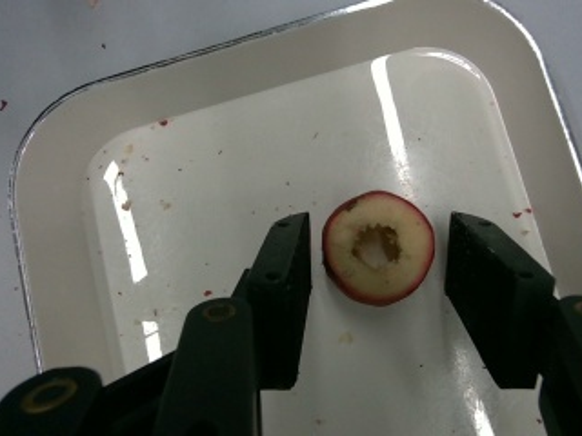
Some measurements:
grip width for the fruit slice (cm) = 2.8
distance from camera to the fruit slice (cm) = 10.2
